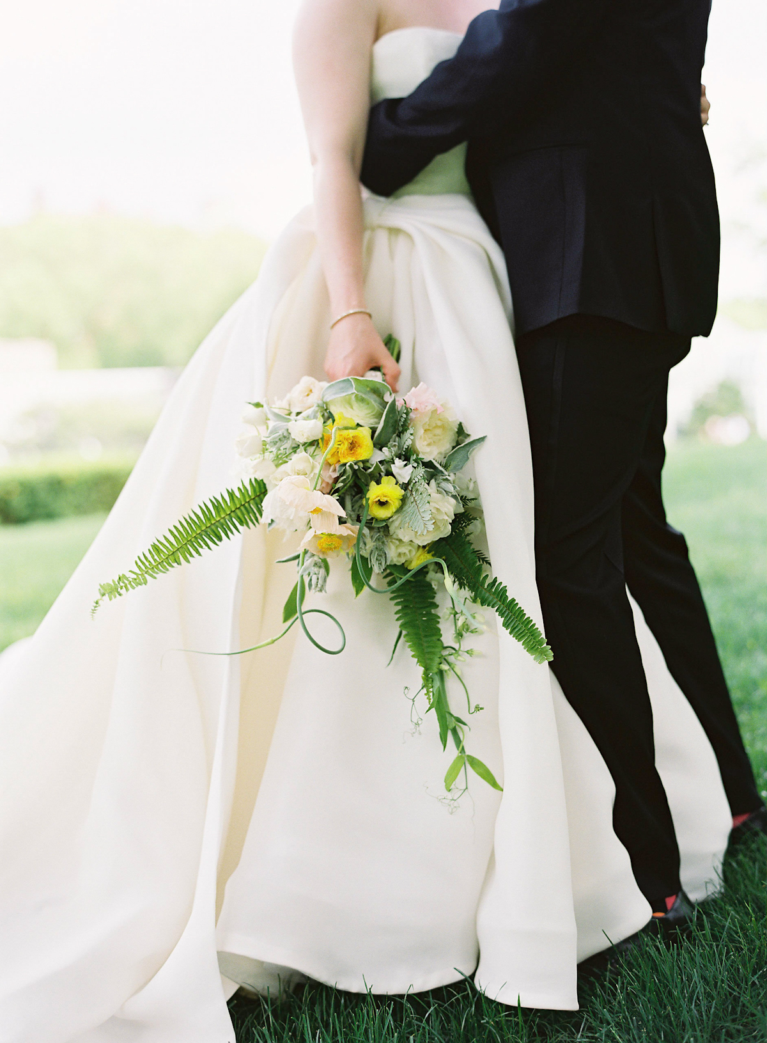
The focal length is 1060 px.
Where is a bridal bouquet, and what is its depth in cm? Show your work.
Position in the image: (366, 520)
Edge pixels: (244, 416), (544, 660)
Apparent size = sqrt((544 - 244)^2 + (660 - 416)^2) = 387 px
Physical size ≈ 47.2 cm
Depth = focal length * physical size / apparent size = 1060 * 47.2 / 387 = 129.3 cm
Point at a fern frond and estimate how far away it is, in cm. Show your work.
Position in the image: (191, 536)
Edge pixels: (91, 611), (266, 488)
Apparent size = sqrt((266 - 91)^2 + (611 - 488)^2) = 214 px
Physical size ≈ 26.6 cm
Depth = focal length * physical size / apparent size = 1060 * 26.6 / 214 = 131.8 cm
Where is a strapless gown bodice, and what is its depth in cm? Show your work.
Position in the image: (401, 80)
Edge pixels: (401, 31), (443, 193)
Apparent size = sqrt((443 - 401)^2 + (193 - 31)^2) = 167 px
Physical size ≈ 23.2 cm
Depth = focal length * physical size / apparent size = 1060 * 23.2 / 167 = 147.3 cm
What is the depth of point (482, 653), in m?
1.37
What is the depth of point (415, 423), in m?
1.30
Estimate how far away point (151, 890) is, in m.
1.35
